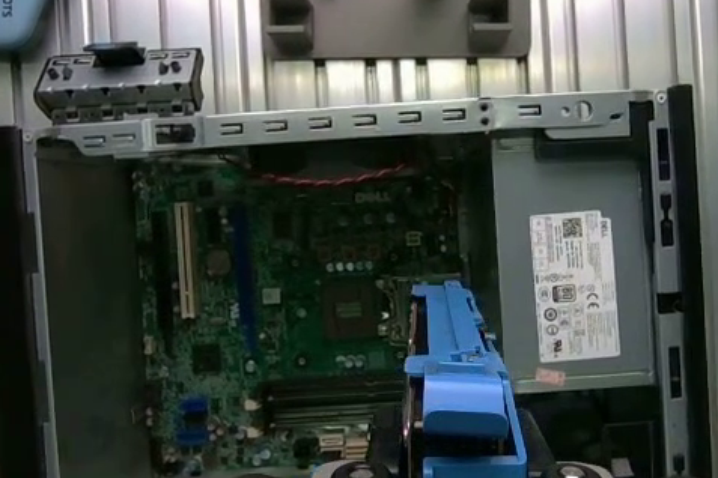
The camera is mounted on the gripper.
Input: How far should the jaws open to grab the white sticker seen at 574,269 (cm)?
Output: 4.2 cm
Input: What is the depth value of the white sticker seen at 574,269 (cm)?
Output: 31.2 cm
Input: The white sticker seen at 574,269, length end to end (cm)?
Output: 7.7 cm
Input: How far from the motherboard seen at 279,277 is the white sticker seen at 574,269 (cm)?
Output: 23.4 cm
